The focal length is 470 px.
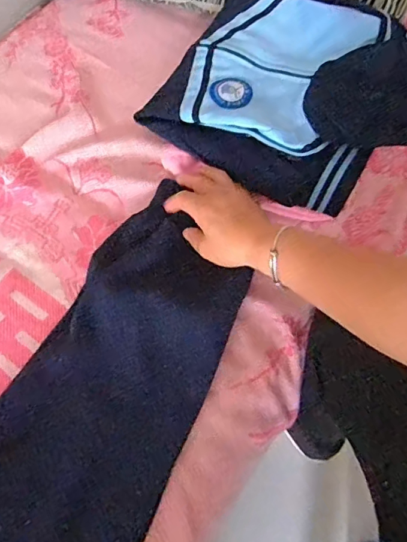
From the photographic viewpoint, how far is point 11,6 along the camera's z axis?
2.850 ft

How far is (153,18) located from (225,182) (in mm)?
422

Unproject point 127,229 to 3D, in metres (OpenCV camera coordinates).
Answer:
(-0.089, -0.051, 0.555)

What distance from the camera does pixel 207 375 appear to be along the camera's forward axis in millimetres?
498

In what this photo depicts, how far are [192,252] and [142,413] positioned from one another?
17.4 cm

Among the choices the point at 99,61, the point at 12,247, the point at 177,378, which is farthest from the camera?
the point at 99,61

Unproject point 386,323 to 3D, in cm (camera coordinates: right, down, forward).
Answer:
(14.5, 4.0, 38.0)

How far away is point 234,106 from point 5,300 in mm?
357

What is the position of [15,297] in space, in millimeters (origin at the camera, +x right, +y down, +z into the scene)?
(-218, 29, 558)

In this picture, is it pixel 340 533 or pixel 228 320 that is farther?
pixel 340 533

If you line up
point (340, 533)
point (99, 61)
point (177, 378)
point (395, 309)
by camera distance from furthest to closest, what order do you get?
point (340, 533) > point (99, 61) > point (177, 378) > point (395, 309)

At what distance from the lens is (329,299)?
41.7 cm

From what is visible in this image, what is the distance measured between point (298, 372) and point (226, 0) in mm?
574

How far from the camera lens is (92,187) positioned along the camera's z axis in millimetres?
618

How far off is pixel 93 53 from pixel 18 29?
18.5cm

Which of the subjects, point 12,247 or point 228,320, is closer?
point 228,320

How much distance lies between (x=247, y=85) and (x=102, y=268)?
290mm

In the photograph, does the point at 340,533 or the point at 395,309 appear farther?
the point at 340,533

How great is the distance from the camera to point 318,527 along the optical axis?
0.84 metres

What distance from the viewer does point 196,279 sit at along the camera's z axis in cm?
52.2

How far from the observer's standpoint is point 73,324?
525 millimetres

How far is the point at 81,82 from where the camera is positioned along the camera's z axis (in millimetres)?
708

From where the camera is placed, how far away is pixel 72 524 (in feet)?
1.58
